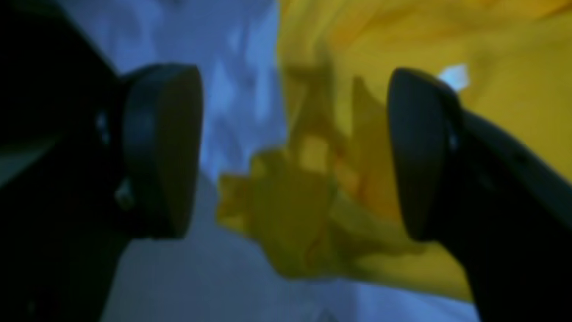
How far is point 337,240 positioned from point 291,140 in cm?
7.9

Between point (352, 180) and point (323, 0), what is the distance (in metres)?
0.127

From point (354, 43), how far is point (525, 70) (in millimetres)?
104

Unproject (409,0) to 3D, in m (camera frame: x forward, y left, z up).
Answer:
(0.251, -0.079, 0.104)

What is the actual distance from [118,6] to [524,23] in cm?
34.3

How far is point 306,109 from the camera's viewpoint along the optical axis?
11.40 inches

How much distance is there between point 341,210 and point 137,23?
0.835 feet

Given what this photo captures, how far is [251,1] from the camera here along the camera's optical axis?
12.21 inches

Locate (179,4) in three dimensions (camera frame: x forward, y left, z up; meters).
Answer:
(0.343, 0.093, 0.137)

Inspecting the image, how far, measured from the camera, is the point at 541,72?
22.7 centimetres

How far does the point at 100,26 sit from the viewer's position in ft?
1.285

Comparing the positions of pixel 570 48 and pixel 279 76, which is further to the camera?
pixel 279 76

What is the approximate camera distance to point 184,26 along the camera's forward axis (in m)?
0.344

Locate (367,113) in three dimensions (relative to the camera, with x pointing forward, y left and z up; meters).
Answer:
(0.261, -0.053, 0.031)

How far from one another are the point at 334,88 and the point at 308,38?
0.042m

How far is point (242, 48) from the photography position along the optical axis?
1.047 ft

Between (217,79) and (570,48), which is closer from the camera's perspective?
(570,48)

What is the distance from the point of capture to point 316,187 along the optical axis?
0.290m

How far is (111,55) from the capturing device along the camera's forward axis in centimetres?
38.9

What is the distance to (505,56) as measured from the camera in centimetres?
23.1
